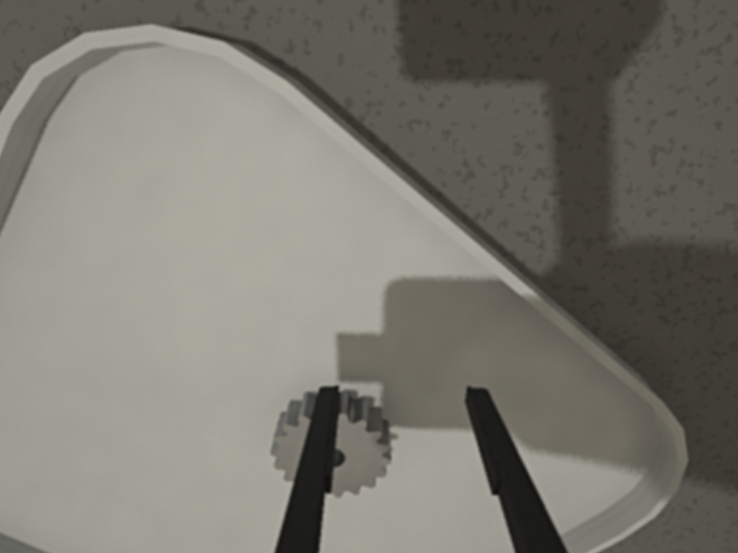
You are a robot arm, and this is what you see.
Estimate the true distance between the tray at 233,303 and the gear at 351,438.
About 0.064 m

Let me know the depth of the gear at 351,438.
About 0.147 m

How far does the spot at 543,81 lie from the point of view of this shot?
About 0.109 m

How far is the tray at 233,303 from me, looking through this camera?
About 0.138 m

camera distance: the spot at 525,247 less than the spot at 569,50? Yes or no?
No

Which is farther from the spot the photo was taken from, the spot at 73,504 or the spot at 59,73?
The spot at 73,504

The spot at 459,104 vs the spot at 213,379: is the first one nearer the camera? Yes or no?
Yes

